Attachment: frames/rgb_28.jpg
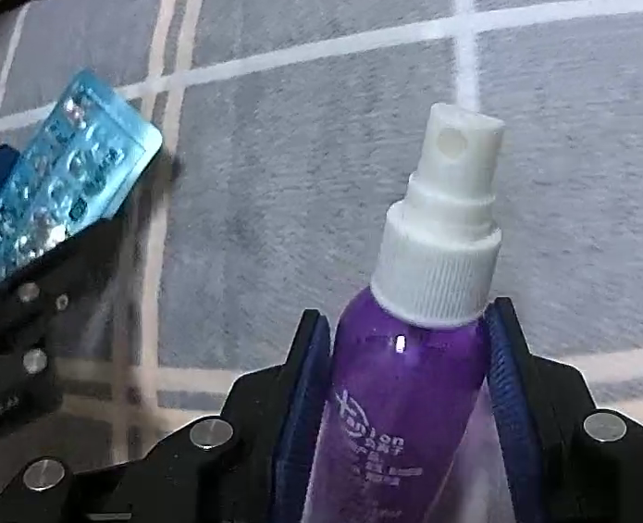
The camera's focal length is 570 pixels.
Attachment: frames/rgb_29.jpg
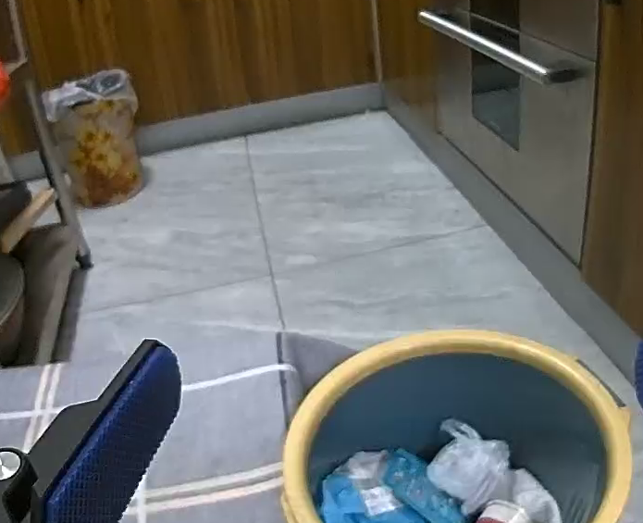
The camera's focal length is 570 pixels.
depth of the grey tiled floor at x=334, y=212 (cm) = 126.6
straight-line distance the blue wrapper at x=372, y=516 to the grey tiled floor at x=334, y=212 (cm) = 87.7
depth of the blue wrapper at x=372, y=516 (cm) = 45.3
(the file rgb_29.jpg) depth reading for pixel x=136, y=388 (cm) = 10.1
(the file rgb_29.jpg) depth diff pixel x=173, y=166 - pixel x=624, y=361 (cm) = 88.6
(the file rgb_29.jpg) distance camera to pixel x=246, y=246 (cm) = 119.5
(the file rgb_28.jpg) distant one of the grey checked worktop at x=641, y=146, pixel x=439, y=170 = grey checked worktop at x=641, y=146
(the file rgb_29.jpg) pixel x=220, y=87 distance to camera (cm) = 161.4
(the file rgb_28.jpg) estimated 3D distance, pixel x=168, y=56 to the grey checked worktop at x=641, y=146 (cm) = 18.6
